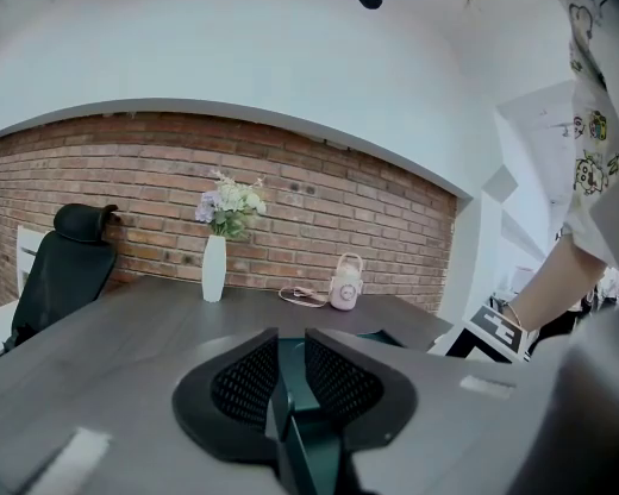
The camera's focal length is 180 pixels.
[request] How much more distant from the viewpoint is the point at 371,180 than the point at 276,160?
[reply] The gap is 14.8 centimeters.
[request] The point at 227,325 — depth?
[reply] Looks like 40.2 centimeters.
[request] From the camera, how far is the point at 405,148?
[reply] The point at 405,148 sits about 70.3 centimeters away.
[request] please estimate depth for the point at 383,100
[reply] I'd estimate 64.4 centimeters.
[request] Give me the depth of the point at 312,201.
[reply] It's about 73.9 centimeters away.
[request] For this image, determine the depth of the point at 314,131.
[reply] 63.2 centimeters from the camera.
